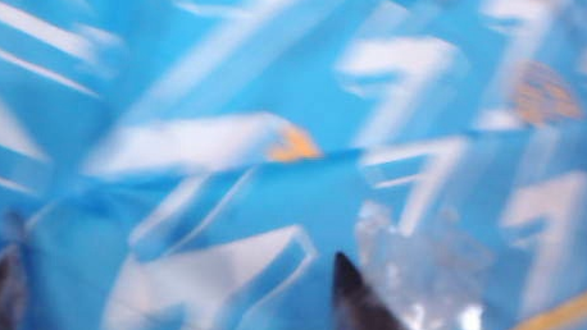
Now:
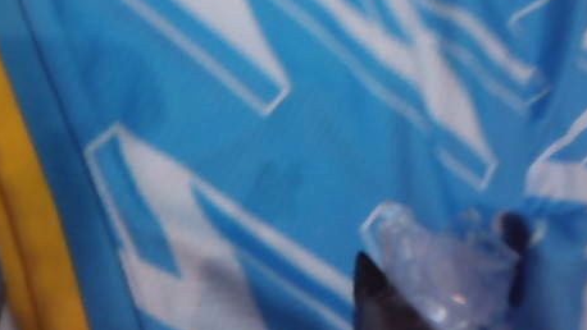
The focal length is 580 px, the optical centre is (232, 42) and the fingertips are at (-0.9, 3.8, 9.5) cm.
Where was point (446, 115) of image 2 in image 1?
out of view
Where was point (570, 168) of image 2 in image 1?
[164, 130]
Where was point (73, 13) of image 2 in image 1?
out of view
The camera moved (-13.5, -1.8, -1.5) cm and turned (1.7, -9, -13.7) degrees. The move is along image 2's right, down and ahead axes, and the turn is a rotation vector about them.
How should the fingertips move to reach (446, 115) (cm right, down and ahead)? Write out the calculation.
Same point in image 1: out of view, so can't triangulate
Depth by eye ≈ 21.7 cm
Right of the camera = (x - centre x) × depth / focal length = (446 - 232) × 21.7 / 580 = 8.0 cm
Down from the camera = (y - centre y) × depth / focal length = (115 - 42) × 21.7 / 580 = 2.7 cm
From the fingertips = (right, down, depth) - fingertips = (8.0, 2.7, 21.7) - (-0.9, 3.8, 9.5) = (8.9, -1.1, 12.2) cm
Between the fingers? no
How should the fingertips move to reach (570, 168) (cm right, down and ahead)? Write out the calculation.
Same point in image 1: (164, 130)
Lens distortion: small
Without the rotation = (164, 130) rotated by (-1.7, 9, 13.7) degrees = (234, 139)
Parallax in x = 234 - 570 = -336 px
Pixels from centre = 234 - 232 = 2 px
Depth = (focal length × move right - pixels from centre × move ahead) / parallax = (580 × (-13.5) - 2 × (-1.5)) / (-336) = (-7830 - (-3)) / (-336) = -7827 / (-336) = 23.3 cm
Right of the camera = (x - centre x) × depth / focal length = (570 - 232) × 23.3 / 580 = 13.6 cm
Down from the camera = (y - centre y) × depth / focal length = (168 - 42) × 23.3 / 580 = 5.1 cm
From the fingertips = (right, down, depth) - fingertips = (13.6, 5.1, 23.3) - (-0.9, 3.8, 9.5) = (14.5, 1.3, 13.8) cm
Between the fingers? no
